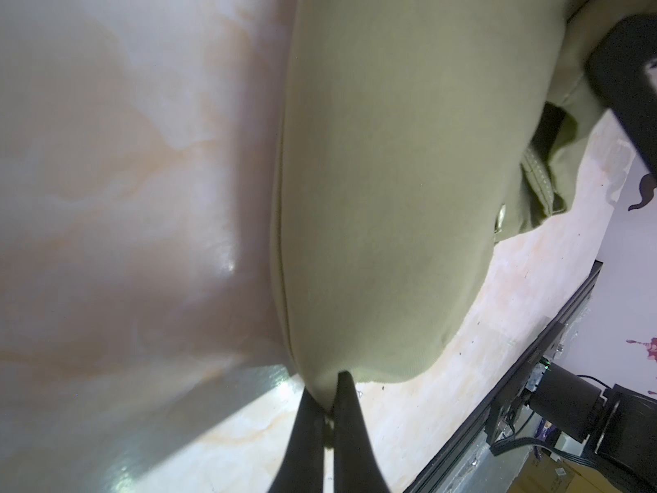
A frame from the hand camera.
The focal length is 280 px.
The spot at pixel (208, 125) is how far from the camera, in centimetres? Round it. Its depth is about 6 centimetres.
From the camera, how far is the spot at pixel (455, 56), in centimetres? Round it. It's about 7 centimetres away.
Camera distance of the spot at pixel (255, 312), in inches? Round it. I'd estimate 3 inches.
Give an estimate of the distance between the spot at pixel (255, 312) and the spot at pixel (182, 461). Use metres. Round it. roughly 0.05 metres
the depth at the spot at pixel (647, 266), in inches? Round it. Depth: 19 inches.
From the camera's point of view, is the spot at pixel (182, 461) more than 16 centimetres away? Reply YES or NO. NO.
